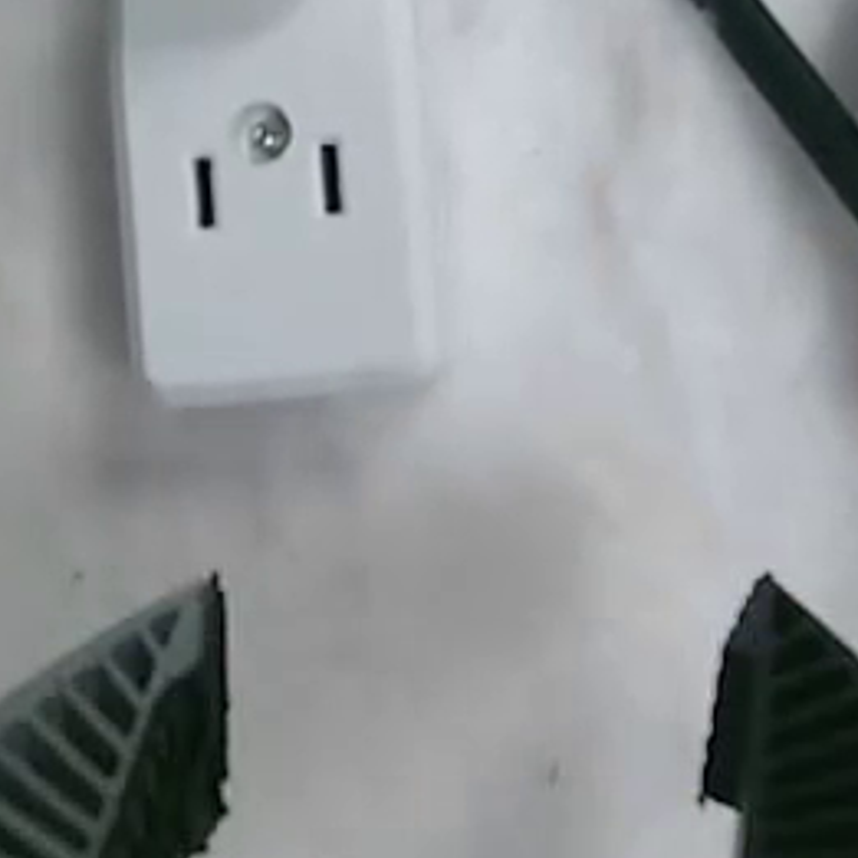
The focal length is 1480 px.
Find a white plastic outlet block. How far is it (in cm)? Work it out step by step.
Pixel: (271, 225)
Endpoints: (118, 167), (422, 144)
Apparent size = √((422 - 118)² + (167 - 144)²) = 305 px
Physical size ≈ 2.9 cm
Depth = focal length · physical size / apparent size = 1480 · 2.9 / 305 = 14.1 cm
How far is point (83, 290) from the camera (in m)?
0.163
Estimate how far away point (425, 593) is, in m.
0.151
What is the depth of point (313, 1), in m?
0.134
